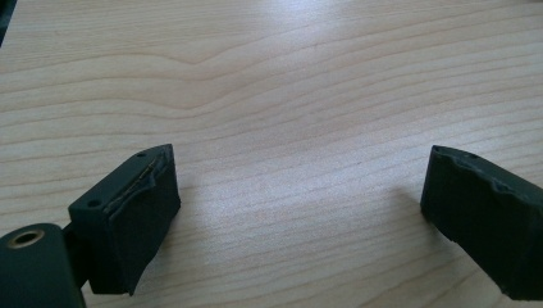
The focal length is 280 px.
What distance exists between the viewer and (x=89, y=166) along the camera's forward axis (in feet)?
0.346

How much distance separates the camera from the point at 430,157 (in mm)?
82

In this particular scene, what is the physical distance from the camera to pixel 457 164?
0.237ft

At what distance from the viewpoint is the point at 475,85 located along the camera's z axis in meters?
0.121

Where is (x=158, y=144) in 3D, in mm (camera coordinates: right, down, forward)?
(-45, -4, 109)

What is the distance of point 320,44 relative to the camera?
0.131 metres

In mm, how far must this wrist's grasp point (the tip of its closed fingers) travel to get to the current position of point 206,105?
46

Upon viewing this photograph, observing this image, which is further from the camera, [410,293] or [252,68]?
[252,68]

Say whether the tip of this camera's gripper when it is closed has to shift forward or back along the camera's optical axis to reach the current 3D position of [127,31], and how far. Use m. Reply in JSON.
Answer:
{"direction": "forward", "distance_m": 0.023}

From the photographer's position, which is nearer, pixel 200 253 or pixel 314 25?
pixel 200 253

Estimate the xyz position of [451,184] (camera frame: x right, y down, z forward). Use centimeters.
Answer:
(4.8, 0.8, 7.4)

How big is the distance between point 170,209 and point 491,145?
0.121 m

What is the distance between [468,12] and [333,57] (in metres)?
0.078

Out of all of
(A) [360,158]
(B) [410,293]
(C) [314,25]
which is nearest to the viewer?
(B) [410,293]

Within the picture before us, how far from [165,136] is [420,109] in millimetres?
105

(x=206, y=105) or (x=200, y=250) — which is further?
(x=206, y=105)

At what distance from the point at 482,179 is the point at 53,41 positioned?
18.1 centimetres

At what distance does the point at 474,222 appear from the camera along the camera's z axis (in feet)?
0.224

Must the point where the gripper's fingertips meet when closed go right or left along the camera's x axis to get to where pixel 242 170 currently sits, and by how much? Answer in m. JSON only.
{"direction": "left", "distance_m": 0.020}

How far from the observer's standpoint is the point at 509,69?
0.124 m

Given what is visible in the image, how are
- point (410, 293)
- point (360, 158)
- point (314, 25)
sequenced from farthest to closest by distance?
point (314, 25)
point (360, 158)
point (410, 293)

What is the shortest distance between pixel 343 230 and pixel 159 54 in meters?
0.111

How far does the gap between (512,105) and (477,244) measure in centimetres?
8.2

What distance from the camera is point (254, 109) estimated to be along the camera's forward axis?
11.6cm

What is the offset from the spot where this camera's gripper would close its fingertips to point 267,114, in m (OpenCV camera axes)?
(-0.011, -0.024, 0.001)

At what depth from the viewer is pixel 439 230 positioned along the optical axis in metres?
0.089

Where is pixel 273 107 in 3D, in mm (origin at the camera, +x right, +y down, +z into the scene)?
(1, -20, 117)
